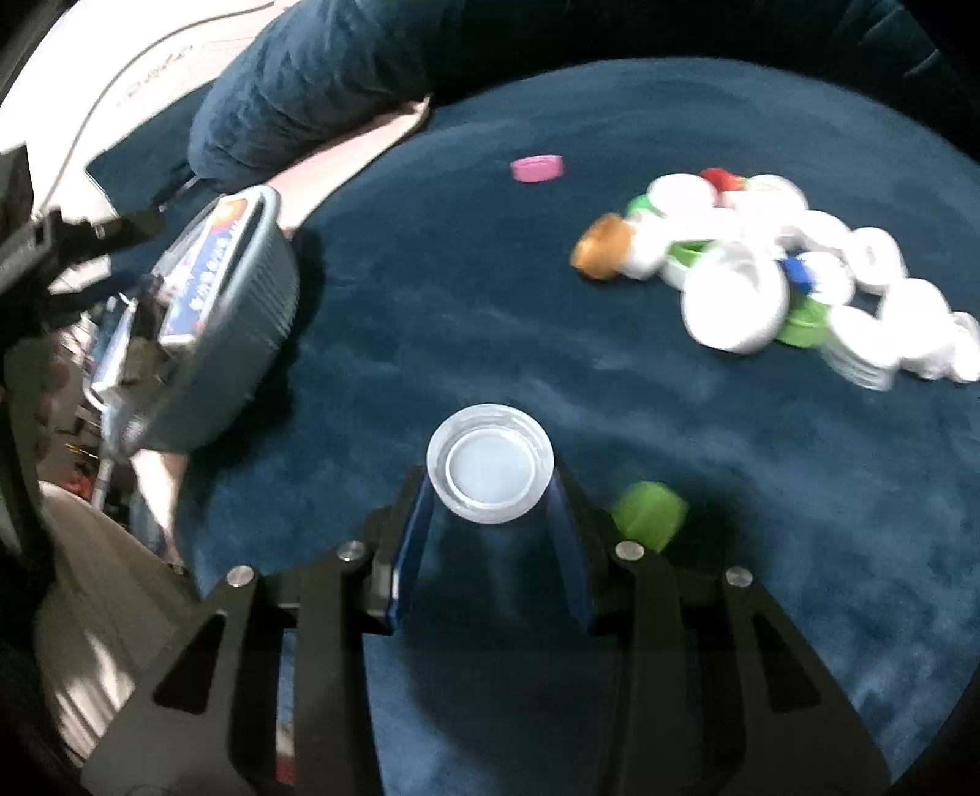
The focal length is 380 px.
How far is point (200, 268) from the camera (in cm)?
18.8
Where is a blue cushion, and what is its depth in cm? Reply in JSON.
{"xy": [444, 297], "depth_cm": 19.6}
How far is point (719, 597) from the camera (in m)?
0.061
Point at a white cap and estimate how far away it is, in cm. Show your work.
Location: (488, 457)
Opposite edges: (465, 408), (516, 517)
Apparent size = √((516 - 465)² + (517 - 408)²) = 120 px
Actual size ≈ 3.9 cm
Distance = focal length × actual size / apparent size = 380 × 3.9 / 120 = 12.3 cm
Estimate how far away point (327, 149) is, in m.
0.487
